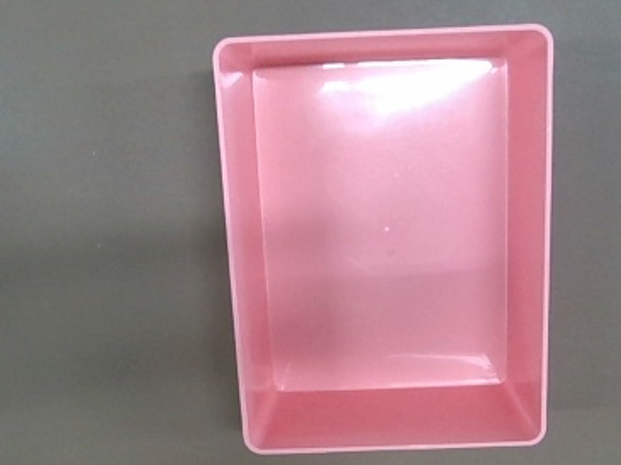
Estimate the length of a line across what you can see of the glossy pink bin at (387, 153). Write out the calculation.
Physical span ≈ 24.5 cm
Edges: (230, 246), (548, 233)
Apparent span = √((548 - 230)² + (246 - 233)²) = 318 px
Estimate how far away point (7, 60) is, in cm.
56.1
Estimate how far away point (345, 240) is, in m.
0.591
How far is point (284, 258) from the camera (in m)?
0.596
